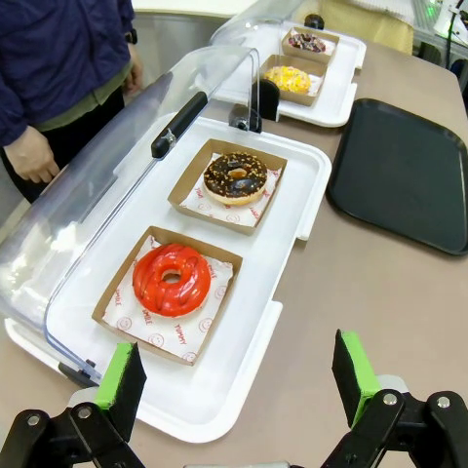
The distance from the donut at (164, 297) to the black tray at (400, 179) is 43 cm.
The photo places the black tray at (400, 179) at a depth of 54 cm.
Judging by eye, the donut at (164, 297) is 39 cm from the camera.
